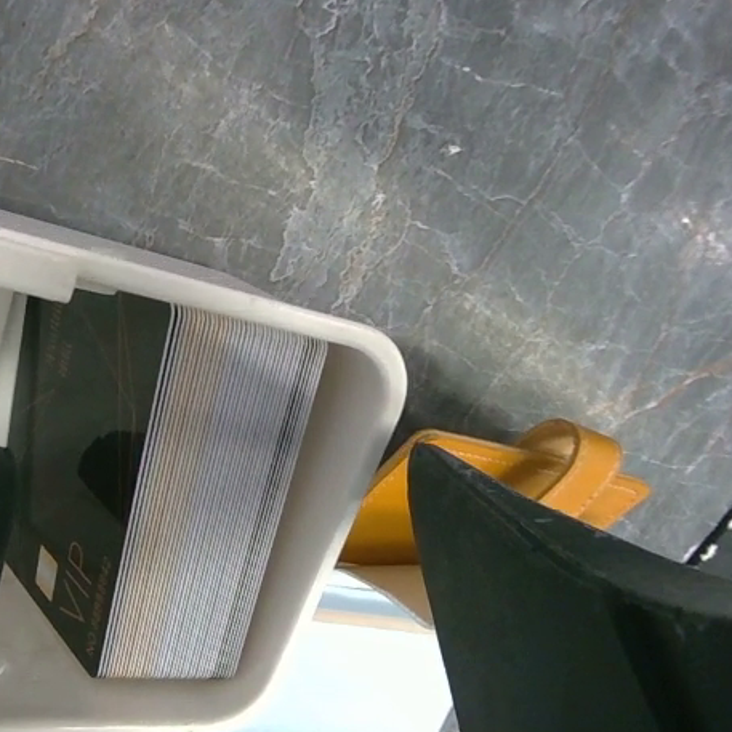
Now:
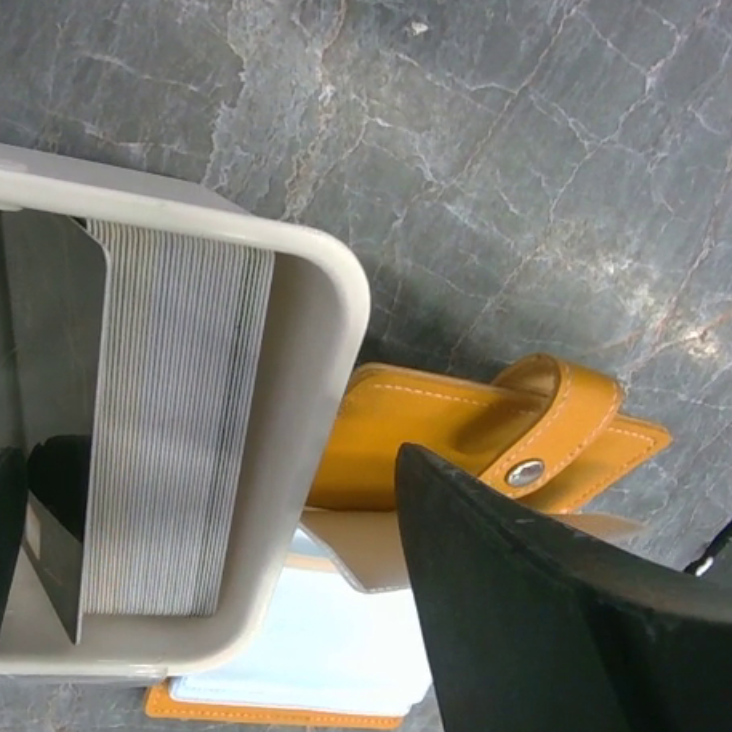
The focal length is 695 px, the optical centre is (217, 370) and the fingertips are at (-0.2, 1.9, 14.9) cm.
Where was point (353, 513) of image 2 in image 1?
[389, 566]
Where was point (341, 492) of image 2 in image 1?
[380, 547]
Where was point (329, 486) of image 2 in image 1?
[367, 542]
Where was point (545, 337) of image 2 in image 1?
[540, 407]
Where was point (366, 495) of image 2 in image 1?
[400, 547]
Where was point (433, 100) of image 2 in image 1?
[461, 207]
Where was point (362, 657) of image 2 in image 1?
[379, 706]
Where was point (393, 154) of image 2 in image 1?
[427, 251]
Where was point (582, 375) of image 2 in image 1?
[593, 437]
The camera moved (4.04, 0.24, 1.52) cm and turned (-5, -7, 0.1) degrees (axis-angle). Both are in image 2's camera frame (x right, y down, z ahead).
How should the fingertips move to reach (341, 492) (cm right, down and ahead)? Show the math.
Match in image 1: (380, 547)
Lens distortion: small
Without the rotation = (380, 547) rotated by (5, 7, -0.1) degrees = (469, 489)
Parallax in x = 469 − 341 = 128 px
Pixels from centre = 469 − 217 = 252 px
Depth = (focal length × move right − pixels from centre × move ahead) / parallax = (695 × 4.04 − 252 × 1.52) / 128 = (2807.8 − 383.04) / 128 = 2424.76 / 128 = 18.9 cm
Right of the camera = (x − centre x) × depth / focal length = (341 − 217) × 18.9 / 695 = 3.4 cm
Down from the camera = (y − centre y) × depth / focal length = (492 − 370) × 18.9 / 695 = 3.3 cm
From the fingertips = (right, down, depth) − fingertips = (3.4, 3.3, 18.9) − (-0.2, 1.9, 14.9) = (3.6, 1.4, 4.0) cm
Between the fingers? no
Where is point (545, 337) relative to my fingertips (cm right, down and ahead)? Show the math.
Match in image 1: (540, 407)
Lens distortion: small
Without the rotation = (540, 407) rotated by (5, 7, -0.1) degrees = (650, 346)
Parallax in x = 650 − 545 = 105 px
Pixels from centre = 650 − 217 = 433 px
Depth = (focal length × move right − pixels from centre × move ahead) / parallax = (695 × 4.04 − 433 × 1.52) / 105 = (2807.8 − 658.16) / 105 = 2149.64 / 105 = 20.5 cm
Right of the camera = (x − centre x) × depth / focal length = (545 − 217) × 20.5 / 695 = 9.7 cm
Down from the camera = (y − centre y) × depth / focal length = (337 − 370) × 20.5 / 695 = -1.0 cm
From the fingertips = (right, down, depth) − fingertips = (9.7, -1.0, 20.5) − (-0.2, 1.9, 14.9) = (9.9, -2.9, 5.6) cm
Between the fingers? no
